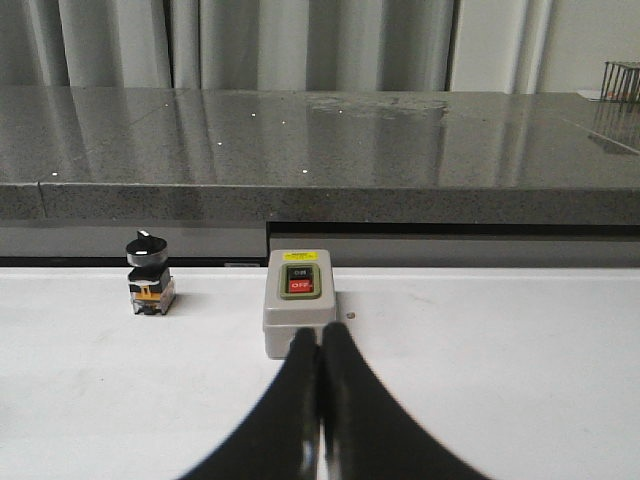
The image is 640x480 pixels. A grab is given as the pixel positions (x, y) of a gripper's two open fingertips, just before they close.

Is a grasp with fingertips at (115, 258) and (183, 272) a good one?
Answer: Yes

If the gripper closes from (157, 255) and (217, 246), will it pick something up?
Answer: No

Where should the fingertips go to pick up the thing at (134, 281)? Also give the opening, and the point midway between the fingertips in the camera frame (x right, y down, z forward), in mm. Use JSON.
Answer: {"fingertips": [[116, 271], [181, 261]], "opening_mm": 56, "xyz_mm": [-150, 34, 444]}

